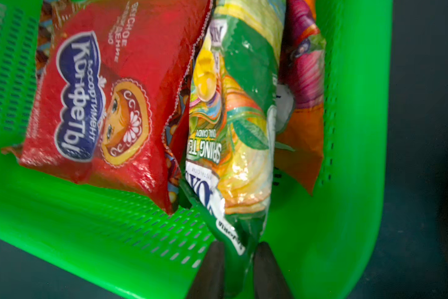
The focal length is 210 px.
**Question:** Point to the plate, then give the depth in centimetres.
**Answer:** not in this picture

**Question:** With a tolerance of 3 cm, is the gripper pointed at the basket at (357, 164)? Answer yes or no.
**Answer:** no

